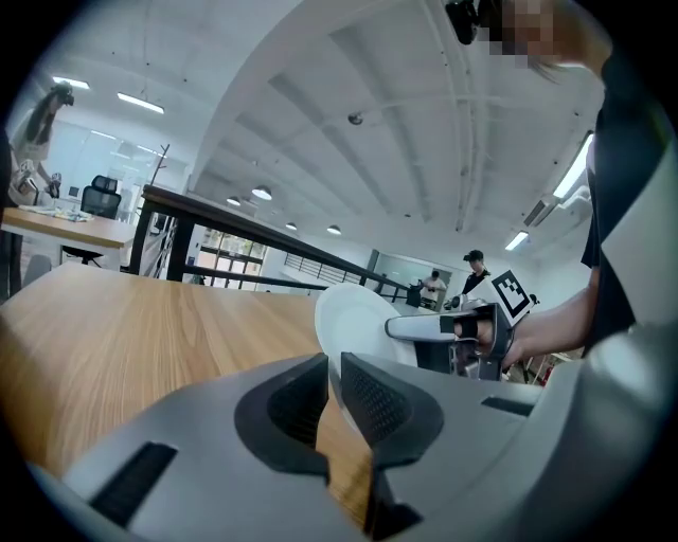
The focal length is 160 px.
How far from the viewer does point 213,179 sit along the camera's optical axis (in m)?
5.090

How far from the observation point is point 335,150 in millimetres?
3420

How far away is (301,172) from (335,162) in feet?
4.267

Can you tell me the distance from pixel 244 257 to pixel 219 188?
360.0 centimetres

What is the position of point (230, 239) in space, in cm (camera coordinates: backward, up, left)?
(-701.0, 163.9, 530.3)

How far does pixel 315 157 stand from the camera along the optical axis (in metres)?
3.862

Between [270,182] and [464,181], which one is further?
[270,182]

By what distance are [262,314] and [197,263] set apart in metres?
8.563

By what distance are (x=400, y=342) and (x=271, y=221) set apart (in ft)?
27.456

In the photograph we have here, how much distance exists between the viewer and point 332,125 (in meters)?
2.669

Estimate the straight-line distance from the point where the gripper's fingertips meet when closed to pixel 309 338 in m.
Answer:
0.312

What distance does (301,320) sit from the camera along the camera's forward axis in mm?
484

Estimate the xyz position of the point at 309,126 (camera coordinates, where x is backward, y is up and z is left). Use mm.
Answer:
(-2766, 3211, 608)

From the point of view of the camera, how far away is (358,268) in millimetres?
1442

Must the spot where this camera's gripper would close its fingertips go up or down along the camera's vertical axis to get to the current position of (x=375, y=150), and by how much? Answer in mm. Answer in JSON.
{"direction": "up", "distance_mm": 2855}

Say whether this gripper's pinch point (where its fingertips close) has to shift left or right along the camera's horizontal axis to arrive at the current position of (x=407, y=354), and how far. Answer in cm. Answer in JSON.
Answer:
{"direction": "right", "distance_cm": 7.8}

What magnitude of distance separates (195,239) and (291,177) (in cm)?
493.2

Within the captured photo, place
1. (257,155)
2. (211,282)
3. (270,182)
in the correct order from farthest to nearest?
(211,282)
(270,182)
(257,155)

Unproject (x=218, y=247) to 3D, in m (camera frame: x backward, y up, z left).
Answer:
(-6.674, 1.240, 5.733)

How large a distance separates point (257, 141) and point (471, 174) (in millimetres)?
5059

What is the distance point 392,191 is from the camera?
4493 millimetres

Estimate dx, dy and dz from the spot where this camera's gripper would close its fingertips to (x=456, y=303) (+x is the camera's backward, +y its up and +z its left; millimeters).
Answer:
(-96, 8, -168)

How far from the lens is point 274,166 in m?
4.459

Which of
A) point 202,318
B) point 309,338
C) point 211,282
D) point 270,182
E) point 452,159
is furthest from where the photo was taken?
point 211,282

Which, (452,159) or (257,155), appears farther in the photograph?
(257,155)

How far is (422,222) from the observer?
216.00 inches

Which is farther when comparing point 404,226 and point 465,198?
point 404,226
